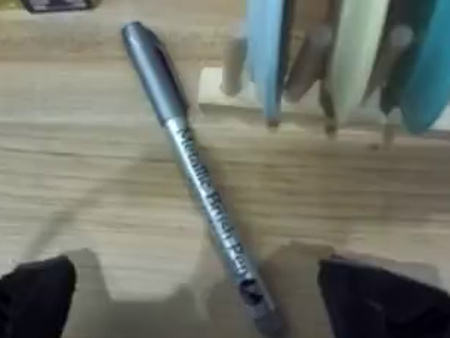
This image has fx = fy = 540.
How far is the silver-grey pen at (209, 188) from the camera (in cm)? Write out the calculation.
True size ≈ 14.6 cm
Endpoints: (133, 23), (278, 337)
Apparent size = √((278 − 133)² + (337 − 23)²) = 346 px
Depth = focal length × true size / apparent size = 540 × 14.6 / 346 = 22.8 cm
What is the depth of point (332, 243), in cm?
23.2
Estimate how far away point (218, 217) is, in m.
0.225
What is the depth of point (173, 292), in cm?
23.1
